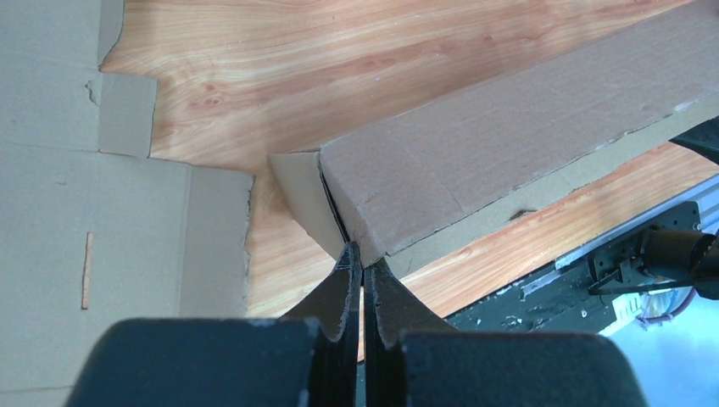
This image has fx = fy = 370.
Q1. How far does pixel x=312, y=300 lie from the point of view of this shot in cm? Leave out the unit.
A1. 8.9

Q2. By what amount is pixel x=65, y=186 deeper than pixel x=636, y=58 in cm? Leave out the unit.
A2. 5.7

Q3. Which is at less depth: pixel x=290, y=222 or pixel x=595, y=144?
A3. pixel x=595, y=144

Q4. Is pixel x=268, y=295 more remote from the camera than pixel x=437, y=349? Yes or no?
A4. yes

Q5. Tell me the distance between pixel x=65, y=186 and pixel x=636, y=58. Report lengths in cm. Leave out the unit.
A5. 38.7

